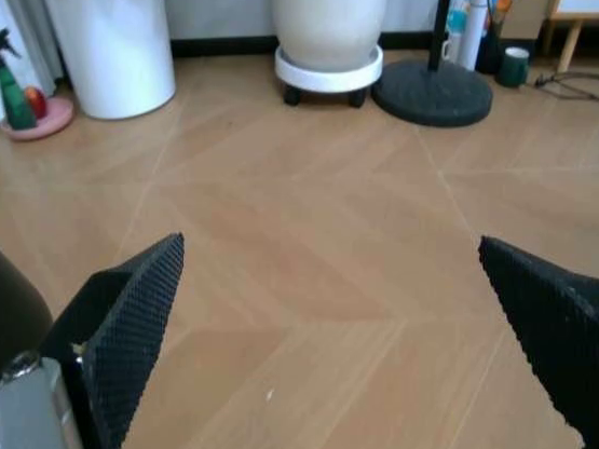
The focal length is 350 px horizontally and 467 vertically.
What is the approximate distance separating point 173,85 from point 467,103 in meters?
1.080

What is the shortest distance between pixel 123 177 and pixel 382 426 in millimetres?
860

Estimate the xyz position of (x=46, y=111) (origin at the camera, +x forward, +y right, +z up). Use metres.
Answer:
(1.213, -0.893, 0.299)

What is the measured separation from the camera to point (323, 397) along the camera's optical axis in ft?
1.848

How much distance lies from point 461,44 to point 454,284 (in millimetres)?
1018

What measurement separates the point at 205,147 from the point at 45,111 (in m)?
0.616

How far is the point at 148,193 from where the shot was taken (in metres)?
0.947

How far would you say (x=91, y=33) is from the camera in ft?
3.541

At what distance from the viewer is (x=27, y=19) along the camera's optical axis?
1216 millimetres

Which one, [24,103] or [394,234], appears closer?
[394,234]

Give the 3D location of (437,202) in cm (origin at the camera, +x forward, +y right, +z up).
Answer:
(92.0, 36.3, 4.3)

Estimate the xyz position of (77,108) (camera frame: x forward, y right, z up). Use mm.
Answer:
(1295, -837, 327)

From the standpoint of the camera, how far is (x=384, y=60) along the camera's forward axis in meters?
1.582

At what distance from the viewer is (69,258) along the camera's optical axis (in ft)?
2.586

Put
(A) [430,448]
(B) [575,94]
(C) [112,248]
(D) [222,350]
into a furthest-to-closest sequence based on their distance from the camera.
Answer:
(B) [575,94]
(C) [112,248]
(D) [222,350]
(A) [430,448]

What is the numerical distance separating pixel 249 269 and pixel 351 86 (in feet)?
2.196

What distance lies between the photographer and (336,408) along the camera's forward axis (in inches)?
21.76

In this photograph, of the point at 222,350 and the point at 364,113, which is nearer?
the point at 222,350

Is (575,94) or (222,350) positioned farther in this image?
(575,94)

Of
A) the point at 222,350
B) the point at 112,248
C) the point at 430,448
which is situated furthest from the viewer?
the point at 112,248

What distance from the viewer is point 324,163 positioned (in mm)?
1038

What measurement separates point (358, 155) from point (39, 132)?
40.65 inches

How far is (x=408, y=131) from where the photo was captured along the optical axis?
1.164m
